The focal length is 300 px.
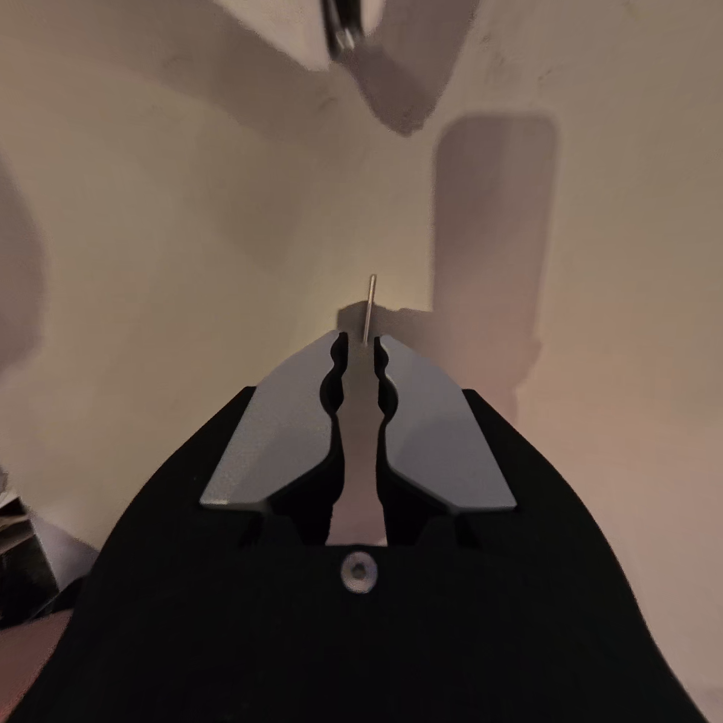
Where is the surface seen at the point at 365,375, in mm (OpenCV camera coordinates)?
(2, 8, 169)

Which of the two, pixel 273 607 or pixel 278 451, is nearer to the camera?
pixel 273 607

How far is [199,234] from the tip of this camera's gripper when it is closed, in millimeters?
106

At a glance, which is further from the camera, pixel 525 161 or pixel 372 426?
pixel 372 426

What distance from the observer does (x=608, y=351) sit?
14.4cm

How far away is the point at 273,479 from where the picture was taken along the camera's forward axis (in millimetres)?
67

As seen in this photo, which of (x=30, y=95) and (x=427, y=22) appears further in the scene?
(x=30, y=95)

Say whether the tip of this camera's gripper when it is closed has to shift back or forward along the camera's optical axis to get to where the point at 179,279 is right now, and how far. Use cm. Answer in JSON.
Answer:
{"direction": "forward", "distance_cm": 3.0}

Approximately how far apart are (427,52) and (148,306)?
0.189 meters

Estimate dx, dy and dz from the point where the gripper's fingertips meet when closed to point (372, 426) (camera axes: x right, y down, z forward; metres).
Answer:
(0.007, 0.049, 0.035)

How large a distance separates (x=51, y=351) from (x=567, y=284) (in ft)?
1.021

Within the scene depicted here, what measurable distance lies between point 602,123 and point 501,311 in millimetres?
81

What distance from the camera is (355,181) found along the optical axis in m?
0.143

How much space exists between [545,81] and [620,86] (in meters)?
0.027

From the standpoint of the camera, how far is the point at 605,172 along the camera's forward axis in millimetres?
125

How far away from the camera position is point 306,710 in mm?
36

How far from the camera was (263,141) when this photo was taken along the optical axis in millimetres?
145

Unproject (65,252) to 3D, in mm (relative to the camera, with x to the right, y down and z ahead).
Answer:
(-176, -65, 181)

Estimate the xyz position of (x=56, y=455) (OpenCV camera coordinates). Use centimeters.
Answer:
(-23.3, 7.2, 23.2)

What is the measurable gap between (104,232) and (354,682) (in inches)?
9.00

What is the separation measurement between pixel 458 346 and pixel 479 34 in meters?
0.127

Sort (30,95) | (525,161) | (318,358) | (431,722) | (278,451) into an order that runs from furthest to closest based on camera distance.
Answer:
1. (30,95)
2. (525,161)
3. (318,358)
4. (278,451)
5. (431,722)

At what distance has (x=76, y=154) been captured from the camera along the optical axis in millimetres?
162

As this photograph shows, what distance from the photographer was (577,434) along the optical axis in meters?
0.157

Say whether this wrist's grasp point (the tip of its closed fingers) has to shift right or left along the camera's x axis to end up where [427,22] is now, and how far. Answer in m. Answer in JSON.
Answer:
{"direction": "right", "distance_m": 0.027}

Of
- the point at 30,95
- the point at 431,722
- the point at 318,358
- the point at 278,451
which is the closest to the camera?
the point at 431,722

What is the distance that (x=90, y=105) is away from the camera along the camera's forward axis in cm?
15.4
